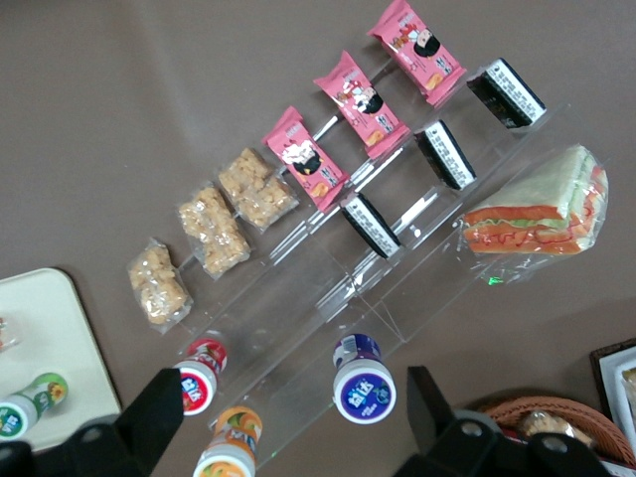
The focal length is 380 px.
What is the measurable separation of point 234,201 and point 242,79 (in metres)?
0.17

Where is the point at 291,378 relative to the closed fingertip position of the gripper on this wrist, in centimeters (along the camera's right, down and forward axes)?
(-3.7, 15.8, 42.5)

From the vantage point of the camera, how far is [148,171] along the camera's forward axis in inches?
21.14

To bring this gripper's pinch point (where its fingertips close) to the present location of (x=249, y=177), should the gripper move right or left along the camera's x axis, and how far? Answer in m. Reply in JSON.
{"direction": "left", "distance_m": 0.085}

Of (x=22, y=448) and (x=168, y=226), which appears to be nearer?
(x=22, y=448)

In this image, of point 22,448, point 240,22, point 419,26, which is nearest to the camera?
point 22,448

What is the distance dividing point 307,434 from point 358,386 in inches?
12.53

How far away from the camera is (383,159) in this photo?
1.672 ft

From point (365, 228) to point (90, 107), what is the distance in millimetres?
420

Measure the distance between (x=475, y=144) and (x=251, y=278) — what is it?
1.202ft

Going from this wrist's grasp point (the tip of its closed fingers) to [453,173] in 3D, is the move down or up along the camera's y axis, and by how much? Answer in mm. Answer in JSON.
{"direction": "up", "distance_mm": 122}

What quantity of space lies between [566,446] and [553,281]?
0.55 m

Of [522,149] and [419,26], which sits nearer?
[419,26]

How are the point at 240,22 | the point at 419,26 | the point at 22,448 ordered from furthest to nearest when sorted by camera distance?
the point at 240,22 → the point at 419,26 → the point at 22,448

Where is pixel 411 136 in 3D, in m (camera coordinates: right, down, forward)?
(0.123, -0.141, 0.526)

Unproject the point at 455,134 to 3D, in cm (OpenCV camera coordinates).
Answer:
(18.3, -14.3, 52.3)

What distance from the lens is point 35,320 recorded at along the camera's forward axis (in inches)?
22.28

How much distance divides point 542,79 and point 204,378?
56.8 cm

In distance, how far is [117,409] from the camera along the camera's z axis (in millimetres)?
585

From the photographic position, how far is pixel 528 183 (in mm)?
361

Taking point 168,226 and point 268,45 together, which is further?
point 168,226

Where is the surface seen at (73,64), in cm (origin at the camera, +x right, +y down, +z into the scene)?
(-34.0, -23.9, 51.6)

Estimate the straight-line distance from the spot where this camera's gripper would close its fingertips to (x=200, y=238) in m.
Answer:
0.40

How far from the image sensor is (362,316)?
0.57 meters

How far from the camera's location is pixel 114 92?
0.52m

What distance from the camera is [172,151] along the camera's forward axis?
53.3 centimetres

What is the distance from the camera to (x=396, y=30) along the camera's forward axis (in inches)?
17.69
